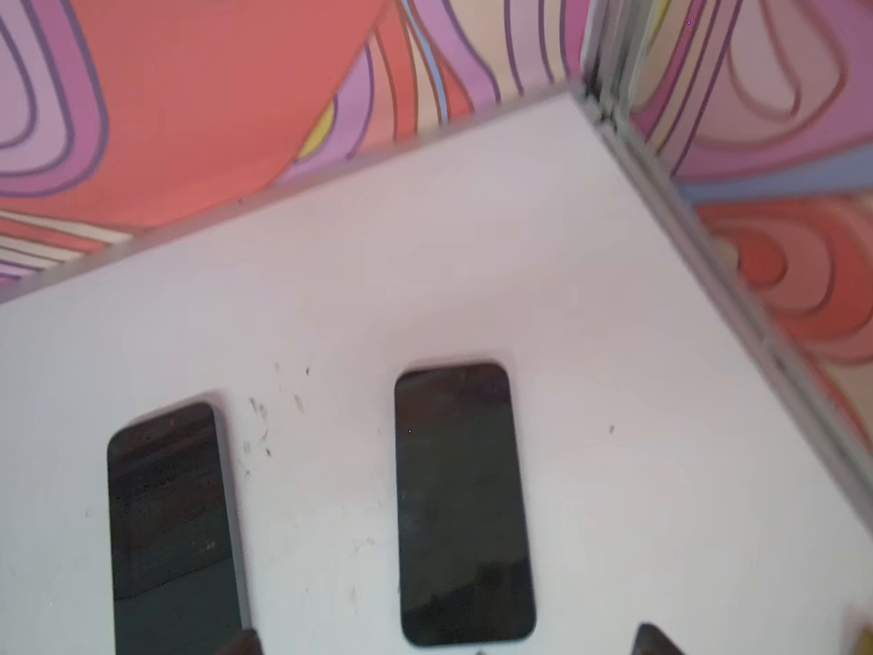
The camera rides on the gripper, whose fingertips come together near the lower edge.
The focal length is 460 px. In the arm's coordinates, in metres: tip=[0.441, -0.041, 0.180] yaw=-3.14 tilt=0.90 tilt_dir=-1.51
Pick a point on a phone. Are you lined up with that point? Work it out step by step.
Phone: at (467, 584)
Going straight down, the gripper lands at: (474, 634)
Gap right in the image ≈ -0.003 m
Gap up in the image ≈ 0.023 m
Image right, in the arm's axes = (cos(yaw), sin(yaw)) = (cos(-3.14), sin(-3.14)) = (-1.000, -0.002)
Image up, in the arm's axes = (-sin(yaw), cos(yaw)) = (0.002, -1.000)
Move = gap right · image right + gap up · image up = -0.003 · (-1.000, -0.002) + 0.023 · (0.002, -1.000) = (0.003, -0.023) m
Target = tip + move = (0.441, -0.041) + (0.003, -0.023) = (0.444, -0.064) m
Length of the move = √(0.003² + (-0.023)²) = 0.023 m
Lined up (within 0.02 m)? 0.023 ≥ 0.02, so no
